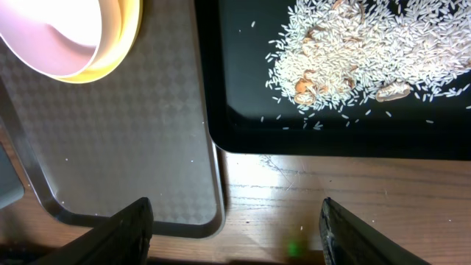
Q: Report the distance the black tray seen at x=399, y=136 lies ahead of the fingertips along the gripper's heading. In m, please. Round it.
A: The black tray seen at x=399, y=136 is 0.14 m ahead.
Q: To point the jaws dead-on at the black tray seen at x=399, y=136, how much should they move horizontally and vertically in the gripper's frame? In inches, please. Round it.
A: Move 6 in right and 1 in down.
